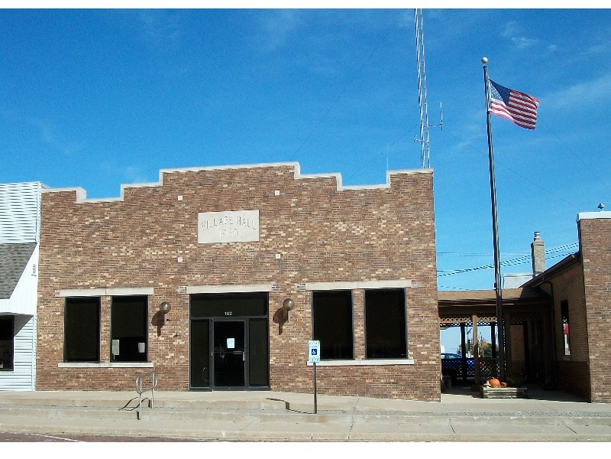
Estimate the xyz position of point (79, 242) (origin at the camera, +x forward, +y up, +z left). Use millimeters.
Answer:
(22406, -423, 7173)

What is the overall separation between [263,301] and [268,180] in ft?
12.1

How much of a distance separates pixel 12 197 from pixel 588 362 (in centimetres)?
1843

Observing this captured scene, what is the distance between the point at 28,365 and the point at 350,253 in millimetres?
10685

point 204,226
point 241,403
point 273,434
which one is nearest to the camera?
point 273,434

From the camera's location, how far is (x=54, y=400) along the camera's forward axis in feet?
62.5

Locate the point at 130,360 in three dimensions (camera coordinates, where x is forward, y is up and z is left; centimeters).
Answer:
(2175, -403, 539)

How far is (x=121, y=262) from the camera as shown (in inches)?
869

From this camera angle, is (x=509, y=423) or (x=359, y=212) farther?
(x=359, y=212)

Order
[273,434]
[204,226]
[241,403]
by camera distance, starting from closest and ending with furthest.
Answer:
1. [273,434]
2. [241,403]
3. [204,226]

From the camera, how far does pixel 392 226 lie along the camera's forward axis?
2097 cm

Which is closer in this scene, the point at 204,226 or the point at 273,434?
the point at 273,434

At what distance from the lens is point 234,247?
21562mm

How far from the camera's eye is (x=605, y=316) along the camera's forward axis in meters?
19.8

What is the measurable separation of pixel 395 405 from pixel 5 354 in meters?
12.5

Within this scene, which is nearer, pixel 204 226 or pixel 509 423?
pixel 509 423

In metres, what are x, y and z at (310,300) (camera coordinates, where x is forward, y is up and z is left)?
(21.06, -2.10, -0.15)

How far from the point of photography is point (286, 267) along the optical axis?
21.3 m

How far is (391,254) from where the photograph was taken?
68.5 ft

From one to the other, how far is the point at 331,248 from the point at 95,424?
8320 mm

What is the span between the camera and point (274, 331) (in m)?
21.1

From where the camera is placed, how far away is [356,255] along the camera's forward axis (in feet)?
68.9

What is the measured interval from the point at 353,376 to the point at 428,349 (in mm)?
2301
